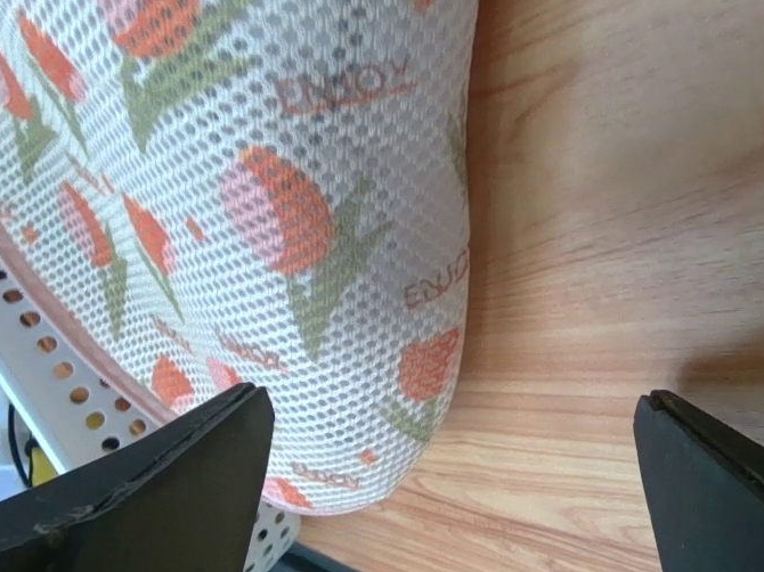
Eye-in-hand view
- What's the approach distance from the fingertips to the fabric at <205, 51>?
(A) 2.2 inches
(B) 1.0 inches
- B
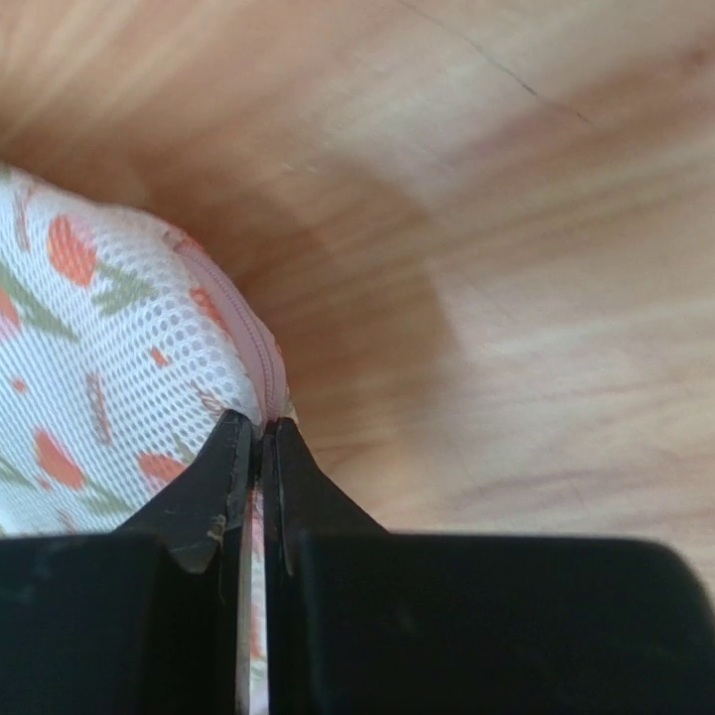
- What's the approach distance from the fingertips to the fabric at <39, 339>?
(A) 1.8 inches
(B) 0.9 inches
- A
